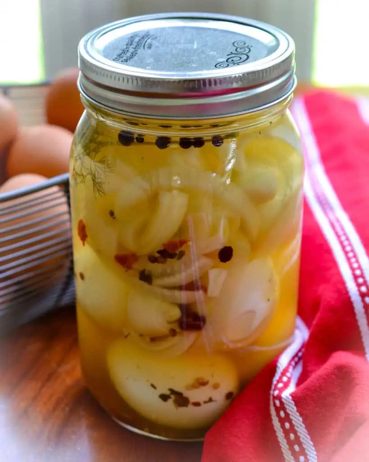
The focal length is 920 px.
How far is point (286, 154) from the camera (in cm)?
40.9
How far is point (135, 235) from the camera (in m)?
0.39
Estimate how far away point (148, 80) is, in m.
0.36
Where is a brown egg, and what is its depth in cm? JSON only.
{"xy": [40, 151], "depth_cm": 52.0}
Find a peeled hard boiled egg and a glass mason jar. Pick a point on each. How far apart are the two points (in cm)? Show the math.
Peeled hard boiled egg: pixel (173, 385), depth ≈ 41.1 cm
Glass mason jar: pixel (183, 214), depth ≈ 38.1 cm
Gap in the image plane ≈ 7.6 cm
Depth gap = 41.1 - 38.1 = 3.0 cm
Distance = √(gap in the image plane² + depth gap²) = √(7.6² + 3.0²) = 8.2 cm
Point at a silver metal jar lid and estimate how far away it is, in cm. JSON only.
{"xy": [187, 64], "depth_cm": 38.5}
